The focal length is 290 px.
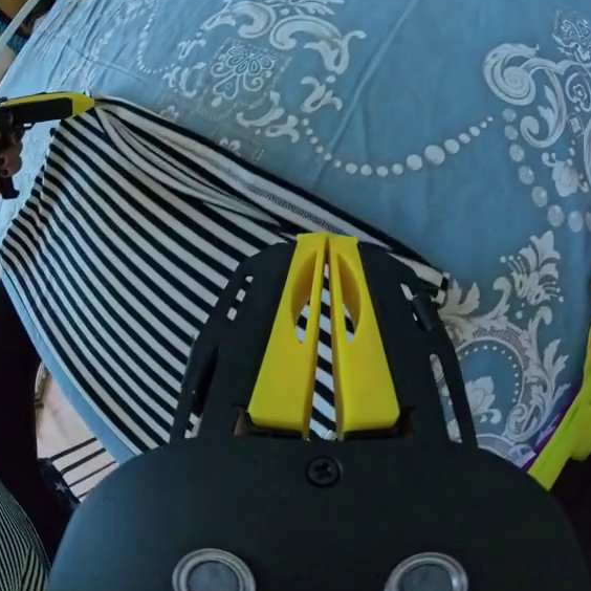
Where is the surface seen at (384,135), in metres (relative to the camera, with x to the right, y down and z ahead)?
(0.107, -0.192, 0.311)

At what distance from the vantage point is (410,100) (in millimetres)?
299

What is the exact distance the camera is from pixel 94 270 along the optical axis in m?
0.410

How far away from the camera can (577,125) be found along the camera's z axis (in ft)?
0.775

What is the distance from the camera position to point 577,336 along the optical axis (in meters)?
0.250

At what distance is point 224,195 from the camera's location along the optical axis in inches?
13.87

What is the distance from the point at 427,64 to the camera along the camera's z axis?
289 millimetres

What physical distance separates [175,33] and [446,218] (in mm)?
599

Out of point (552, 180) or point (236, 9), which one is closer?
point (552, 180)

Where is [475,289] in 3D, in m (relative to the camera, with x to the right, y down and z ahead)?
(0.195, -0.001, 0.284)

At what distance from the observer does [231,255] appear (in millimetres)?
349

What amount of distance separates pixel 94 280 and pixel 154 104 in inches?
12.10

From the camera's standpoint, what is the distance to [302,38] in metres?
0.335

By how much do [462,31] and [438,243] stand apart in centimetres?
33.4

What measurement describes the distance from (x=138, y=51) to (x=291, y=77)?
15.13 inches

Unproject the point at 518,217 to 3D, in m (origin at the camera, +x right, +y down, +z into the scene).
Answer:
(0.257, -0.082, 0.269)

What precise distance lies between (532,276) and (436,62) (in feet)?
1.015

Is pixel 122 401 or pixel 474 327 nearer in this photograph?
pixel 474 327

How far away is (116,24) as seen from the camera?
455 mm

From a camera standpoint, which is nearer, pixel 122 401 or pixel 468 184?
pixel 468 184

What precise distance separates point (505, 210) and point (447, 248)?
8.8 centimetres
